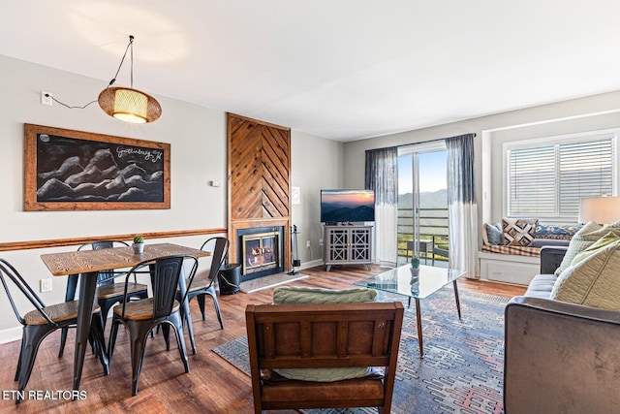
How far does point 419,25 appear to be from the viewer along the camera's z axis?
2.28 metres

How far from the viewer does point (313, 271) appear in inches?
211

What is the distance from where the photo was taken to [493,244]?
4.65 meters

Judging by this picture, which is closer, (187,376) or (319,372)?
(319,372)

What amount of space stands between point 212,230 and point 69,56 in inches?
94.4

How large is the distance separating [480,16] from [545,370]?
91.1 inches

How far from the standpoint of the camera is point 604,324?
1302 mm

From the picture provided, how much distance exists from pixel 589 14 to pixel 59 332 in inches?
206

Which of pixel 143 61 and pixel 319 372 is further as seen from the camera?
pixel 143 61

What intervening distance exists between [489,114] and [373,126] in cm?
177

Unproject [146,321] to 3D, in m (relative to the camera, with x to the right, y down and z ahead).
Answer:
(-1.11, 0.78, 2.01)

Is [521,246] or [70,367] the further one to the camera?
[521,246]

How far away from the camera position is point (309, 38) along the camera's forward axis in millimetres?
2455

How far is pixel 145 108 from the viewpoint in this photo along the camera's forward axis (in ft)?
7.68

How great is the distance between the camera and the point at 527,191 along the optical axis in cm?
492

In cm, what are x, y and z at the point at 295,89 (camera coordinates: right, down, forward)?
(-17, -141, 356)

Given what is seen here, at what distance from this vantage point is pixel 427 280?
2.85 m

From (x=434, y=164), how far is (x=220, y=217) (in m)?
3.79

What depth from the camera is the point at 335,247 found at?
5.44 metres

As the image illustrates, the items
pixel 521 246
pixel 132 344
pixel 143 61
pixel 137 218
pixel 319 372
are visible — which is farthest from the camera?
pixel 521 246

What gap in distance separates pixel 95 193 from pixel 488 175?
18.5 feet

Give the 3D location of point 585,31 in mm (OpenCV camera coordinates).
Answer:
(2202, -1401, 2367)

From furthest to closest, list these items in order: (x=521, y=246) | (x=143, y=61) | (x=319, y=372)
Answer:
(x=521, y=246), (x=143, y=61), (x=319, y=372)
